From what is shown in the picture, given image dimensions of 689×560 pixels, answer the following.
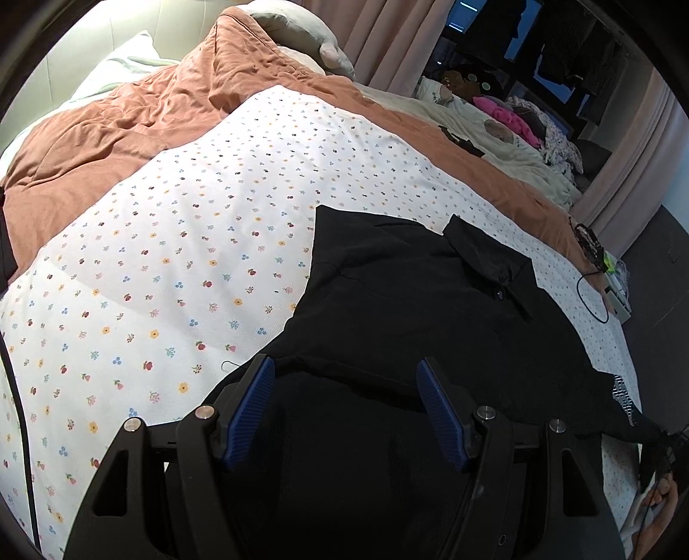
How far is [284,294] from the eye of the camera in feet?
0.715

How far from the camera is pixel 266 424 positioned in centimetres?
13.6

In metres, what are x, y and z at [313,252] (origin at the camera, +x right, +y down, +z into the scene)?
(-0.026, -0.036, 0.242)

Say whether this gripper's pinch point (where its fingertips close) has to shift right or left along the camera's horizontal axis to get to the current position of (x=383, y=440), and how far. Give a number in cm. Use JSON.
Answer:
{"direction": "right", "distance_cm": 2.7}

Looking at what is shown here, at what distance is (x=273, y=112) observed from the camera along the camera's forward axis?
0.400 meters

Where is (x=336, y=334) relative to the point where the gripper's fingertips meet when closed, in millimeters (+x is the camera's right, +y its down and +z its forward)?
(-3, -5, 49)

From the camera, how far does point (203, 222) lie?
23.5 cm

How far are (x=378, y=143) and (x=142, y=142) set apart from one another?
1.348 ft

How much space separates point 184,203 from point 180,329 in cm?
15.6

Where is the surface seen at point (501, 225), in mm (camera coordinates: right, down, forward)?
(327, -134, 463)

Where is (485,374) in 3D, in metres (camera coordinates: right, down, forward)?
(0.120, 0.069, 0.192)

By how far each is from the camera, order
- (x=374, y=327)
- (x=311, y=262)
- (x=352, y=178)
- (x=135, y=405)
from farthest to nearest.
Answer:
1. (x=352, y=178)
2. (x=311, y=262)
3. (x=374, y=327)
4. (x=135, y=405)

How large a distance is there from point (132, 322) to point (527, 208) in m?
0.701

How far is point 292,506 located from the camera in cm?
10.6

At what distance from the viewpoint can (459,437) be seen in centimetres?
6.5

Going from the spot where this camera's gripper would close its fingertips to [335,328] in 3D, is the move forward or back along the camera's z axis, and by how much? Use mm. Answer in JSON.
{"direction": "forward", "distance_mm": 52}

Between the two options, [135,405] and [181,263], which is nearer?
[135,405]

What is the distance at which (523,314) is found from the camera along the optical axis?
298mm

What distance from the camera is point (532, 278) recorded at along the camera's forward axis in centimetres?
35.1

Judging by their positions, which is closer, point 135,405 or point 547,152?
point 135,405

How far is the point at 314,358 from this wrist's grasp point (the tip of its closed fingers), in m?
0.038

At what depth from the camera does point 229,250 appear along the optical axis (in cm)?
22.5

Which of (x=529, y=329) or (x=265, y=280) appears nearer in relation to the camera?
(x=265, y=280)

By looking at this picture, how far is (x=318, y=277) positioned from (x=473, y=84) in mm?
1759

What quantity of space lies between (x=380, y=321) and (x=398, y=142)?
397mm

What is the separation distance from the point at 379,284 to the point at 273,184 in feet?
0.642

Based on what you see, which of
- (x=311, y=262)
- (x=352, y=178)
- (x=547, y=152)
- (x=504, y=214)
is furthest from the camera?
(x=547, y=152)
